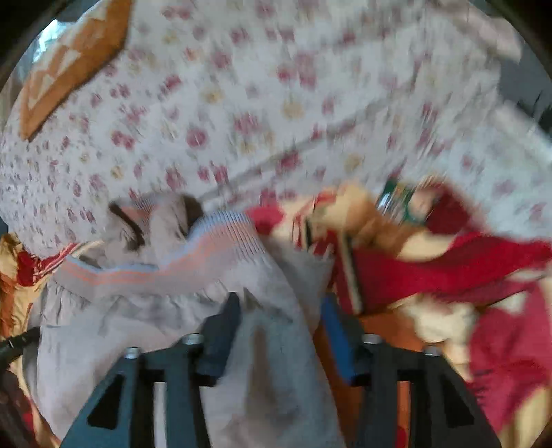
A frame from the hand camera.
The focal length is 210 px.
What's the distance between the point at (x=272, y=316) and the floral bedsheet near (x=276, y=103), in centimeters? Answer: 22.9
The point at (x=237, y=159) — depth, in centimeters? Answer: 23.7
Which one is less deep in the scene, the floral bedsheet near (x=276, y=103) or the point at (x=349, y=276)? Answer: point at (x=349, y=276)
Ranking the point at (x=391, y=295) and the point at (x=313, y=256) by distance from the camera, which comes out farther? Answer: point at (x=313, y=256)
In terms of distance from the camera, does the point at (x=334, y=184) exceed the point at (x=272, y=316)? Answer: Yes
